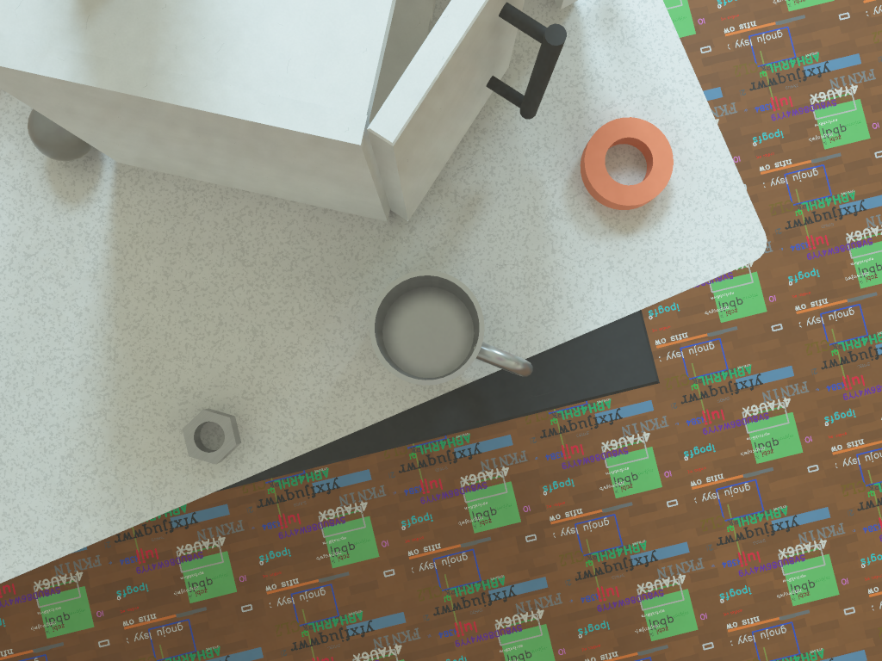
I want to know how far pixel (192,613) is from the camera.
52.5 in
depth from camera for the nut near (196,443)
25.1 in
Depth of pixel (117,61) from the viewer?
16.8 in
